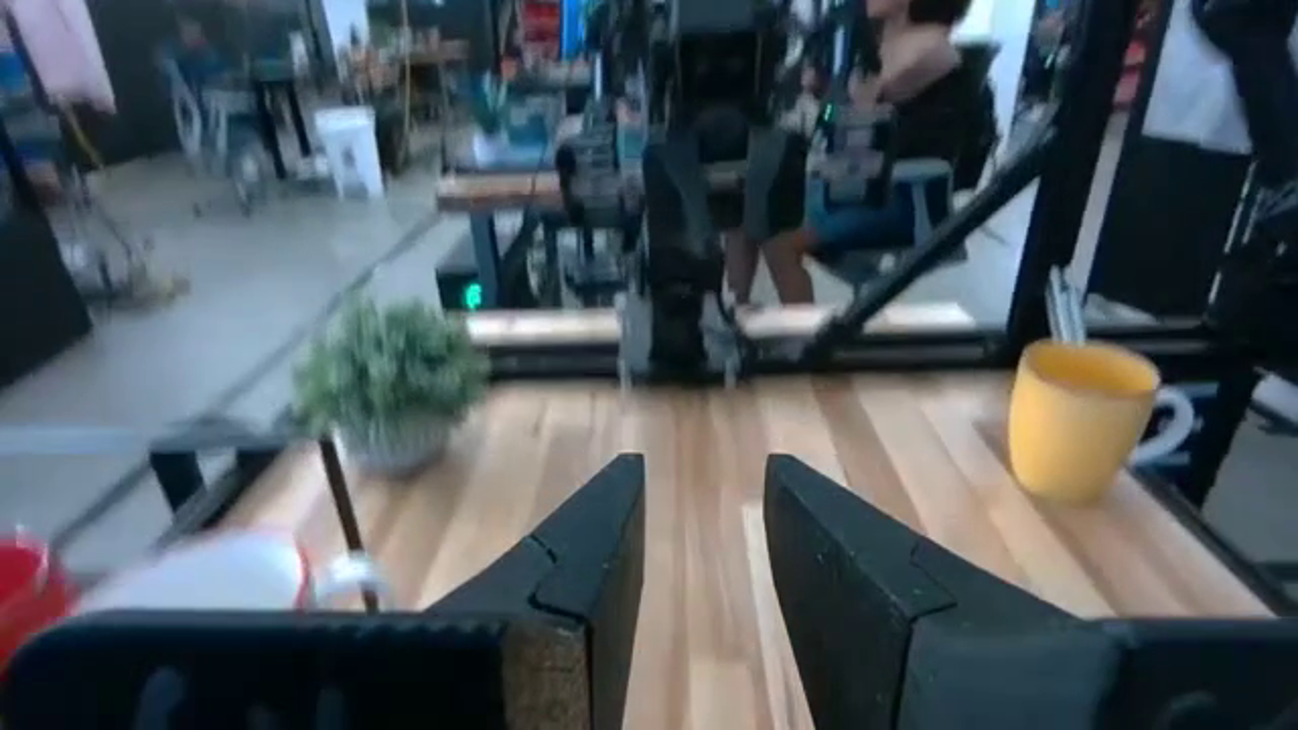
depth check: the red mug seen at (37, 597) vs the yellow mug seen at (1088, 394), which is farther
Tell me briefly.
I'd go with the yellow mug.
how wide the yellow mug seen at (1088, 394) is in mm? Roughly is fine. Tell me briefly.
Probably around 131mm.
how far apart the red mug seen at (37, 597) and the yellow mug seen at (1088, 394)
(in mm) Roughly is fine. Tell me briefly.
approx 574mm
